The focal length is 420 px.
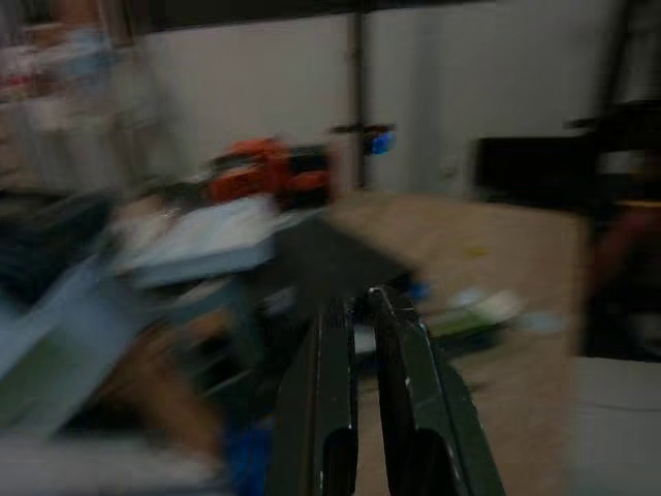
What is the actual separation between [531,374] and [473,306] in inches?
3.76

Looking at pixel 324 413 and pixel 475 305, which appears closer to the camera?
pixel 324 413

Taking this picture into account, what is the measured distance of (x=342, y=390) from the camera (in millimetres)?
71

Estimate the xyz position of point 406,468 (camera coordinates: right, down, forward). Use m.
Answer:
(0.012, 0.037, 0.069)

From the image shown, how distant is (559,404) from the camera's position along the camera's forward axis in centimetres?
29.9

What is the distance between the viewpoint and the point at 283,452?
63 mm

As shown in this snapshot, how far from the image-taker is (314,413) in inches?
2.67

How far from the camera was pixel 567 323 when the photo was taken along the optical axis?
372 mm

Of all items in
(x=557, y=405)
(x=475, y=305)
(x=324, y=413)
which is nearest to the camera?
(x=324, y=413)

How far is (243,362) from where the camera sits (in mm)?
292

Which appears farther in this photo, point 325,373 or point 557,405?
point 557,405

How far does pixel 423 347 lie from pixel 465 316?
0.333 m

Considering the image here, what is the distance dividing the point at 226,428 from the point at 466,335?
0.211 metres

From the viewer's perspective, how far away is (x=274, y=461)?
6.3cm

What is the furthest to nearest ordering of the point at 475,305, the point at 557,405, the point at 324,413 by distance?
the point at 475,305
the point at 557,405
the point at 324,413

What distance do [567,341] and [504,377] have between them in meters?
0.069

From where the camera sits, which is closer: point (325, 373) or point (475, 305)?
point (325, 373)

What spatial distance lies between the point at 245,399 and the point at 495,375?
0.194m

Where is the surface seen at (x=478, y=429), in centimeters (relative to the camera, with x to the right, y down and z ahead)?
(2.2, 2.9, 6.6)

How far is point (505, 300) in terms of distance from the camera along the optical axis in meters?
0.417

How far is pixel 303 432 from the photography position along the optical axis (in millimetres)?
66

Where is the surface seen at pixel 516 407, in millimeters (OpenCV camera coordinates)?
(132, 117, 304)
